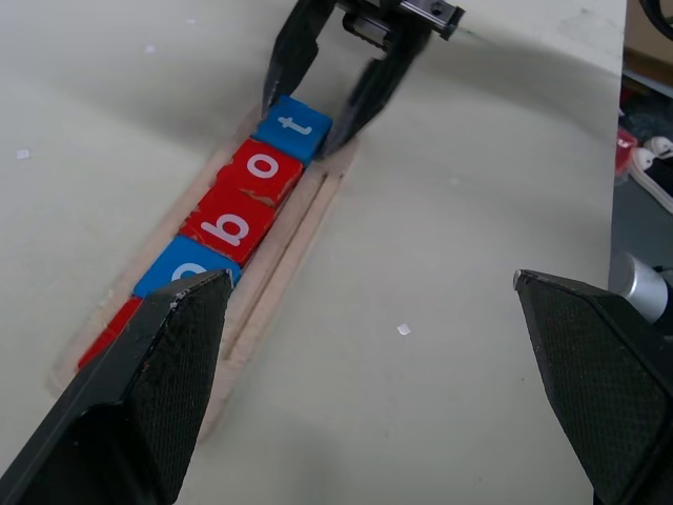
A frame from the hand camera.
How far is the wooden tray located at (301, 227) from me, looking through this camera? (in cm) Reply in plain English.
Roughly 18.9 cm from the viewpoint.
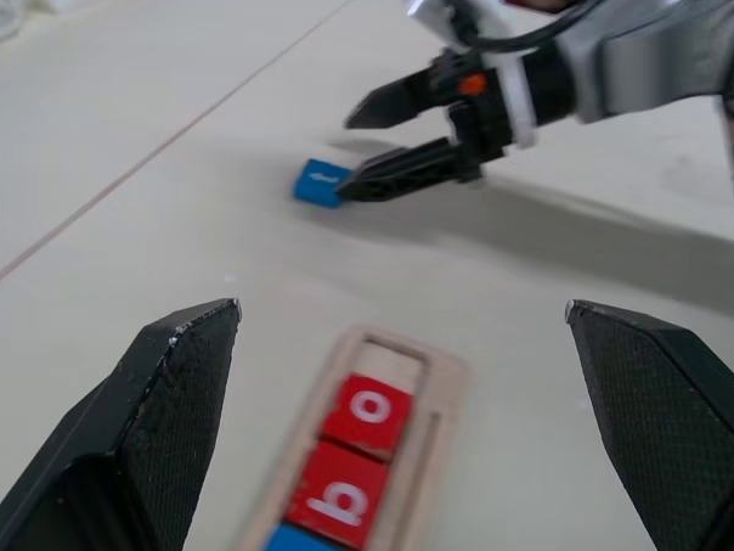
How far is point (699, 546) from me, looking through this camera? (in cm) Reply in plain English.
Roughly 6.3 cm from the viewpoint.
